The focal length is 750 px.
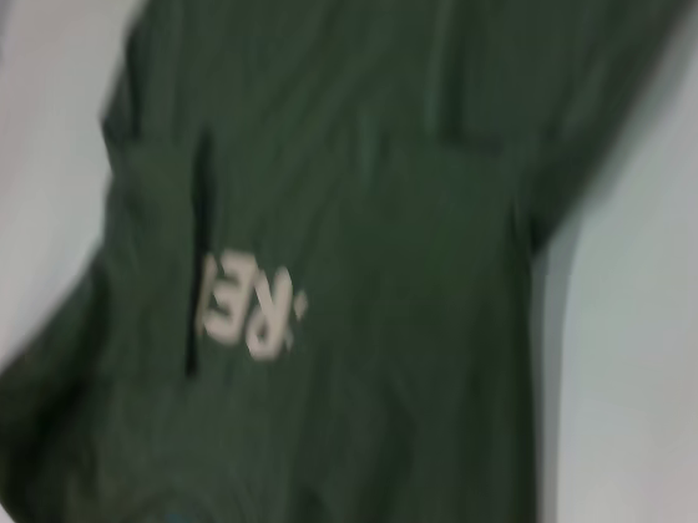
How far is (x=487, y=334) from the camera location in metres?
0.32

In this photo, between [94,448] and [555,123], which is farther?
[94,448]

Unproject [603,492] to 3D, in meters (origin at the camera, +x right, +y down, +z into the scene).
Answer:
(0.092, 0.083, 0.274)

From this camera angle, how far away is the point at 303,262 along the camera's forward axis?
0.42 metres

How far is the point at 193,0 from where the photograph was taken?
1.976ft

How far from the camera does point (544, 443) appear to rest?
294 millimetres

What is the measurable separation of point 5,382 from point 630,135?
0.47 meters

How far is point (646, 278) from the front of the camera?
28.3 cm

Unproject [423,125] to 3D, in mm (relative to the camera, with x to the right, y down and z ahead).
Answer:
(38, -69, 381)

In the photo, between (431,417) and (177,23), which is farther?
(177,23)

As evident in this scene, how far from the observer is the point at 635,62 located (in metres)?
0.31

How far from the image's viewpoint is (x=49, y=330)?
0.59 m

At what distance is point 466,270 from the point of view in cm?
33.5

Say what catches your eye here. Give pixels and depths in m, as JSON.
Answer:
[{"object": "shirt", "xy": [383, 142], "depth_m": 0.400}]

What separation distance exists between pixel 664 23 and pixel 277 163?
23.5 centimetres

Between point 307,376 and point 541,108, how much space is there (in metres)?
0.17

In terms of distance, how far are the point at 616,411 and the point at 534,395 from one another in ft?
0.11

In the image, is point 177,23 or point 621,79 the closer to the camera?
point 621,79
